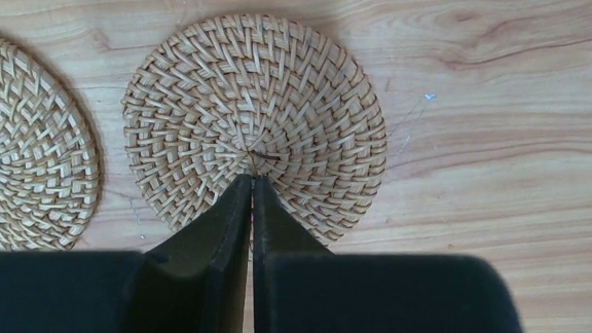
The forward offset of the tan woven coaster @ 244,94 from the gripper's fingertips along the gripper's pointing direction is 2cm.
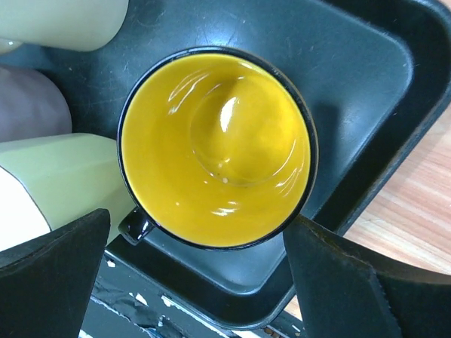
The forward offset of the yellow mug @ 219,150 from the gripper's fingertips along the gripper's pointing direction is 5cm.
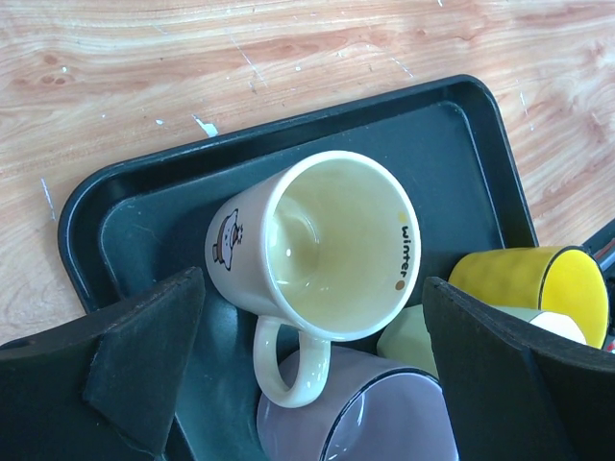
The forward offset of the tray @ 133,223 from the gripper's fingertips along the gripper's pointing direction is 5cm.
